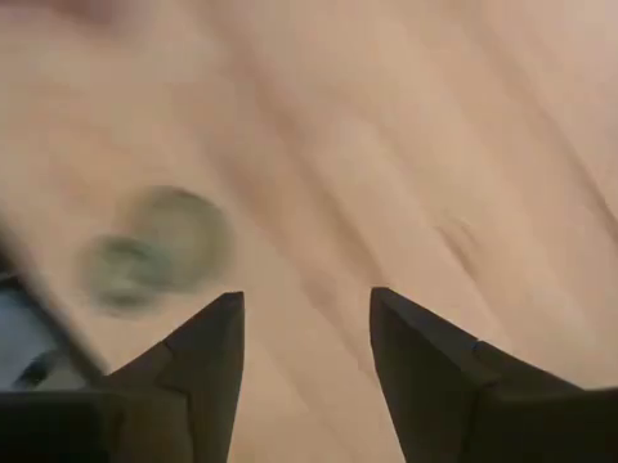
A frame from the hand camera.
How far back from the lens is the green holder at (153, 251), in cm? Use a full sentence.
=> The estimated depth of the green holder at (153, 251) from the camera is 27.1 cm.
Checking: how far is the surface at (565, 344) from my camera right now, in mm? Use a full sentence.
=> The z-distance from the camera to the surface at (565, 344) is 284 mm.
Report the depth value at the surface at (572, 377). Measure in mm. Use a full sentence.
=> The camera sees the surface at (572, 377) at a depth of 288 mm.
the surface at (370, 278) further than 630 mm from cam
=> No
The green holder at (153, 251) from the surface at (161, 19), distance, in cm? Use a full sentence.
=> The straight-line distance between the green holder at (153, 251) and the surface at (161, 19) is 14.7 cm.
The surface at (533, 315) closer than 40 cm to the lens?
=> Yes
